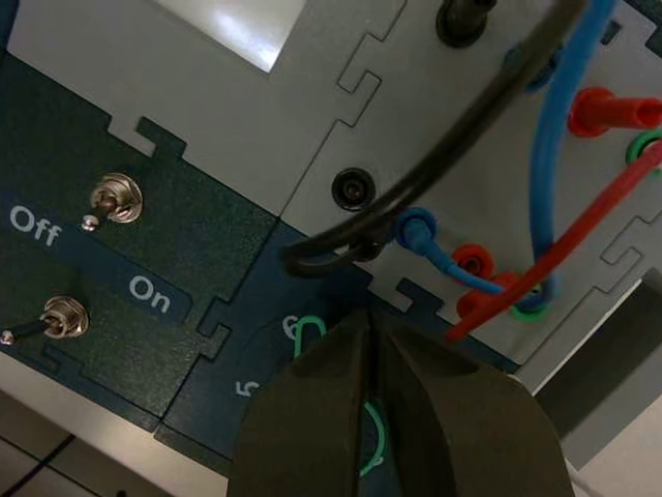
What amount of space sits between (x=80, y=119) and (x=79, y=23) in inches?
1.11

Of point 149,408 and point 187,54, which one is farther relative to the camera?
point 149,408

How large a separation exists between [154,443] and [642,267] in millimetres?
295

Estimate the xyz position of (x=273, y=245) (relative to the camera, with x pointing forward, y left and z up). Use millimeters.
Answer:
(148, 19, 1)

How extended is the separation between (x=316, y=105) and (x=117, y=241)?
0.084 metres

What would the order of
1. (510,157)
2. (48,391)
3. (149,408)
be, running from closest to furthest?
(510,157), (149,408), (48,391)

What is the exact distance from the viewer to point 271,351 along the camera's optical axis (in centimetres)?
16.1

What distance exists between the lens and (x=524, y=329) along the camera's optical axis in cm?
14.7

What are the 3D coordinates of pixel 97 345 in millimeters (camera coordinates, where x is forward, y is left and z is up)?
(169, 89, -37)

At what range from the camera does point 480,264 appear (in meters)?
0.140

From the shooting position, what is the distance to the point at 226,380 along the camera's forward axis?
167 mm

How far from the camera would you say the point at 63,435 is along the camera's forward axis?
419 millimetres

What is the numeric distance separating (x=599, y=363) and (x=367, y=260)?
0.318 ft

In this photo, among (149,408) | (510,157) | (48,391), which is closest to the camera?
(510,157)

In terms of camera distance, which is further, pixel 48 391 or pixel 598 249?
pixel 48 391

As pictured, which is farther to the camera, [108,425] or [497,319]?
[108,425]

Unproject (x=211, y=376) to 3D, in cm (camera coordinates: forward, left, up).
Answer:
(16.7, 4.5, -4.8)

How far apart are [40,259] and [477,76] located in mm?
160

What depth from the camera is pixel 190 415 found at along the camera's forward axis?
0.174 metres

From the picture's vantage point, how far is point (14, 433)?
0.414m

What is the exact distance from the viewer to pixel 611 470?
0.872 ft

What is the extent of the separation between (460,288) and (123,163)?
0.118 metres

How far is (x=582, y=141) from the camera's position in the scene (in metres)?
0.127
